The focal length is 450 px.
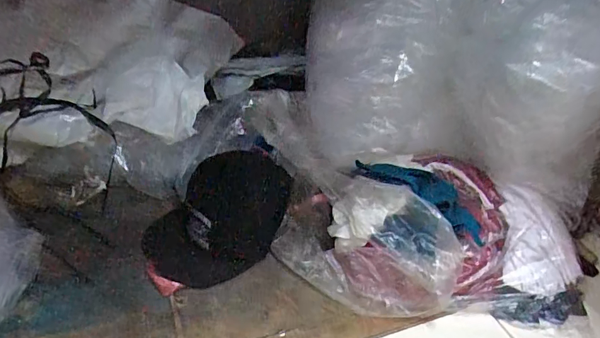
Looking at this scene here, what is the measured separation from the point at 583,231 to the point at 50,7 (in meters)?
1.02

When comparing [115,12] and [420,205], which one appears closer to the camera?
[420,205]

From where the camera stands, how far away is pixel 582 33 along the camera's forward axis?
527 mm

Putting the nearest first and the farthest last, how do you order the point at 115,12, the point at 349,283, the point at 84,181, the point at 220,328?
the point at 220,328
the point at 349,283
the point at 84,181
the point at 115,12

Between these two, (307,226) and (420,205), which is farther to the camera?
(307,226)

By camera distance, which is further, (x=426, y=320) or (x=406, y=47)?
(x=406, y=47)

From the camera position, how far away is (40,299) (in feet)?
1.97

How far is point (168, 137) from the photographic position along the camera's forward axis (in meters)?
0.76

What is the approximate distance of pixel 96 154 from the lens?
746mm

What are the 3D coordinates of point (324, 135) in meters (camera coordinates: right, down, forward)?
(0.044, -0.060, 0.798)

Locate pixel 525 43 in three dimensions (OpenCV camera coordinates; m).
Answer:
(0.300, -0.167, 0.598)

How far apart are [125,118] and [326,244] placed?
39.9 cm

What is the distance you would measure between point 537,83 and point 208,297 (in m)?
0.53

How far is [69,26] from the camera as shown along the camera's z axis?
0.81 meters

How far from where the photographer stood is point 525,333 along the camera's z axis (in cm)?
61.2

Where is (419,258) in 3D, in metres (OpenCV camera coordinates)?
(0.164, 0.122, 0.614)

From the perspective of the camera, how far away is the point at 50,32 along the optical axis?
31.76 inches

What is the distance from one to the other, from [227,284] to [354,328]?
0.19 metres

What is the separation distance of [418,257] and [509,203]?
0.620 feet

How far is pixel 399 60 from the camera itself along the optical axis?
744 millimetres

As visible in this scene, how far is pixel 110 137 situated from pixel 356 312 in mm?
474

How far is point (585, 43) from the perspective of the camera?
20.85 inches

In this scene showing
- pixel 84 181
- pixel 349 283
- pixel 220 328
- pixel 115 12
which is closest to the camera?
pixel 220 328
